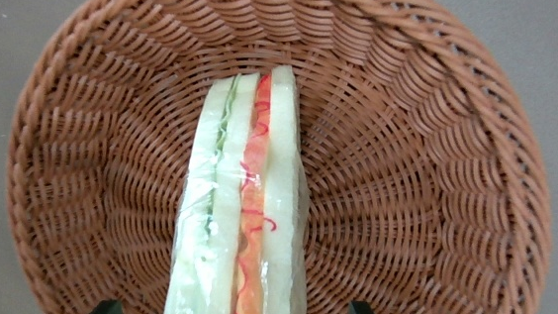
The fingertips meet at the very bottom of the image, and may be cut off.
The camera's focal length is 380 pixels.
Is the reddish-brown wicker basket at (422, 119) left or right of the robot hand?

The answer is right.

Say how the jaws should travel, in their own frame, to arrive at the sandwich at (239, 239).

The sandwich at (239, 239) is 1 millimetre to the right, 31 millimetres up and 2 millimetres back.

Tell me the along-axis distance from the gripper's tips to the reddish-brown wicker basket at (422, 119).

53 millimetres or so.

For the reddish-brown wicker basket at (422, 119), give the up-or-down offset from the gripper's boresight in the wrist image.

Just 79 millimetres up.

